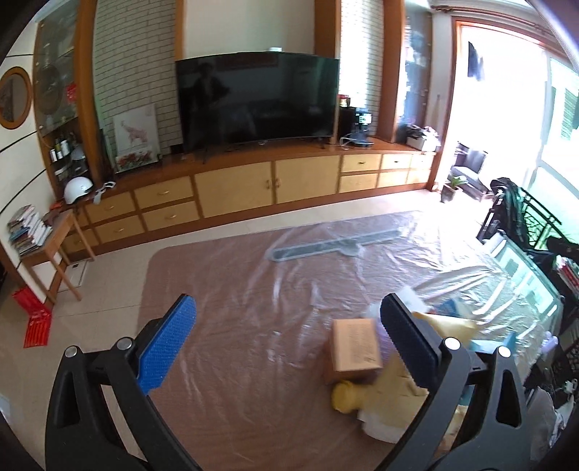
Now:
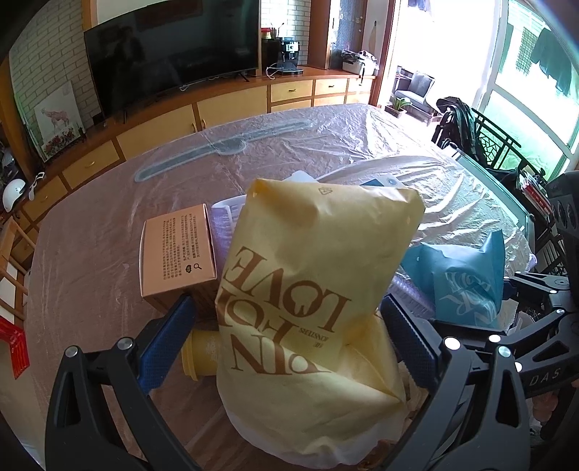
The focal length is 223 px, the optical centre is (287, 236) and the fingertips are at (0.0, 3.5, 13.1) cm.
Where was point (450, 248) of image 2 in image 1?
[485, 342]
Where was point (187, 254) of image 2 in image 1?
[366, 350]
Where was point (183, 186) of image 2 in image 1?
[319, 277]
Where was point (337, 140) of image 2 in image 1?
[421, 252]
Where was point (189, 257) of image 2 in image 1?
[367, 353]
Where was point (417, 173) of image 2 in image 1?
[472, 282]
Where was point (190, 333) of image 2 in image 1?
[346, 385]
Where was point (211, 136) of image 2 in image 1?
[331, 232]
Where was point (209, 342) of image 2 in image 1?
[361, 392]
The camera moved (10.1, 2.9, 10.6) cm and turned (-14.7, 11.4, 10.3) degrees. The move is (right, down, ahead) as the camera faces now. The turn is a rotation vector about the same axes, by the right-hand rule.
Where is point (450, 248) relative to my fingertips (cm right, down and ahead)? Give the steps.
Match in image 1: (485, 342)
Lens distortion: too large to triangulate
Depth ≈ 13.9 cm
Right of the camera ≈ 12.7 cm
Down from the camera ≈ 0.9 cm
Offset = (right, down, depth) − fingertips = (12.7, 0.9, 13.9) − (0.0, 3.5, 13.1) = (12.7, -2.6, 0.8) cm
If I closed now, would that point be between the fingertips? no
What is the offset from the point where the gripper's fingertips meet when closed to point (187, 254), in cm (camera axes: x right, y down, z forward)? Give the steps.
Match in image 1: (366, 350)
Lens distortion: too large to triangulate
Depth ≈ 11.3 cm
Right of the camera ≈ -5.4 cm
Down from the camera ≈ 1.0 cm
Offset = (right, down, depth) − fingertips = (-5.4, 1.0, 11.3) − (0.0, 3.5, 13.1) = (-5.4, -2.5, -1.8) cm
If I closed now, would that point be between the fingertips? no
